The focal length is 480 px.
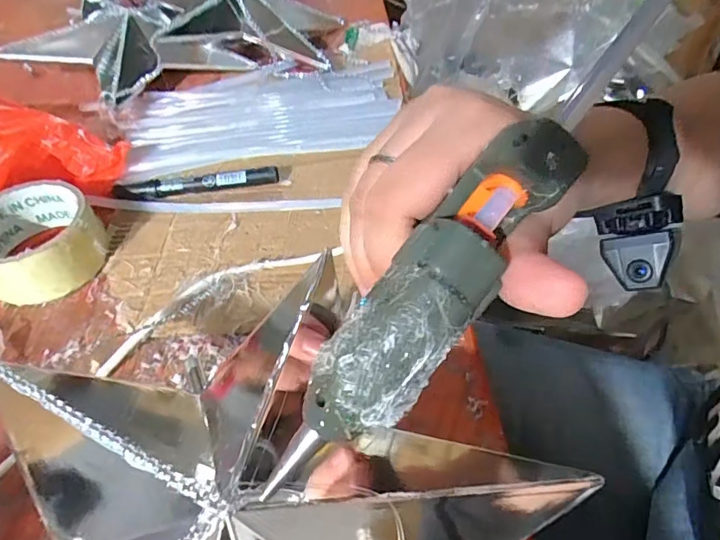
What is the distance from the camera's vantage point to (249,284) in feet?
1.107

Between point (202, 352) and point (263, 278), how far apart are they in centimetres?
6.4

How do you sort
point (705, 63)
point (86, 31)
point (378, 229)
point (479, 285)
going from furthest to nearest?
1. point (705, 63)
2. point (86, 31)
3. point (378, 229)
4. point (479, 285)

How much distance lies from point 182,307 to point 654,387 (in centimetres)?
37.8

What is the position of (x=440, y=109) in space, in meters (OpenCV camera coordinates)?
(0.029, -0.057, 0.172)

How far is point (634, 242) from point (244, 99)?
39.2cm

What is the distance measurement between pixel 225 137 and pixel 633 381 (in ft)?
1.384

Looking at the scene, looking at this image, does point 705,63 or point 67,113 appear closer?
point 67,113

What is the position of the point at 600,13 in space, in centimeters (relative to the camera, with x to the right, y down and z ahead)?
(34.4, -36.6, 68.1)

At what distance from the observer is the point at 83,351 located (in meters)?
0.314

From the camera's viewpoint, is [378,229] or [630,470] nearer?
[378,229]

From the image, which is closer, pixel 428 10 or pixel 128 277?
pixel 128 277

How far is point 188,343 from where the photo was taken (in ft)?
1.026

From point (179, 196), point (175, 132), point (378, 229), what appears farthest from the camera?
point (175, 132)

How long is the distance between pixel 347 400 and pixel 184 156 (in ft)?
1.205

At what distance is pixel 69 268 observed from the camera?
33.9 cm

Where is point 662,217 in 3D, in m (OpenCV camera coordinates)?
(0.156, -0.027, 0.246)

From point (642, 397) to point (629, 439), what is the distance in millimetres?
38

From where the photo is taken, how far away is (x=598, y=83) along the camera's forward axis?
2.313 feet

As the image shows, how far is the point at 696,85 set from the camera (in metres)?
0.301

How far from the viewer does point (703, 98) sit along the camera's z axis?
29.4 centimetres

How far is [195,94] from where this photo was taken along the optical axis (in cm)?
51.5

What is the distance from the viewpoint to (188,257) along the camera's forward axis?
0.357 meters
